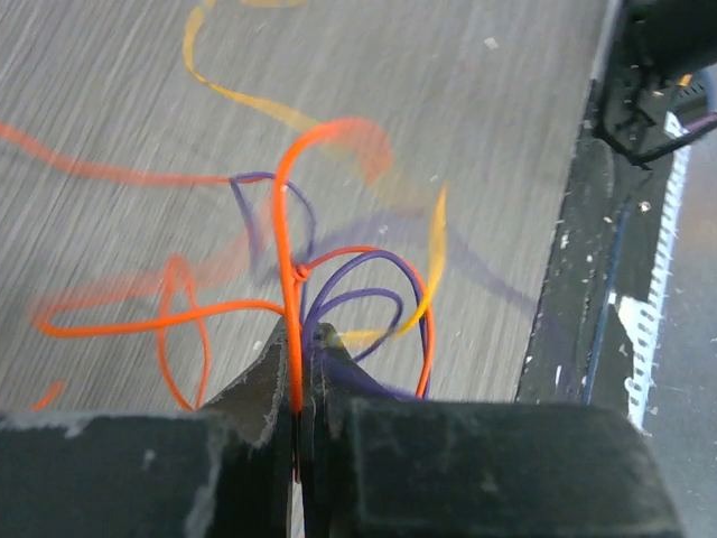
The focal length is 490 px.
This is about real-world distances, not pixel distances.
(1) Tell me how far it is between the spot at (670, 369) and the spot at (48, 328).
Solution: Somewhere around 43.2 centimetres.
(2) Which is more close to camera, the spot at (112, 326) or the spot at (359, 291)?
Solution: It looks like the spot at (112, 326) is nearer.
(3) quick q: the spot at (670, 369) under 20 centimetres from the cam? True or false?
Solution: false
(4) how far is it the spot at (375, 39) to the spot at (359, 291)
Solution: Close to 14.6 centimetres.
(5) Let me know the depth of the spot at (375, 39).
Solution: 28.1 centimetres or so.
(6) How far apart, point to point, are the spot at (697, 103) and the spot at (112, 326)?
Solution: I get 50.4 centimetres.
(7) Tell me whether the spot at (48, 328) is closer to the camera than the spot at (363, 297). True or false?
Solution: true
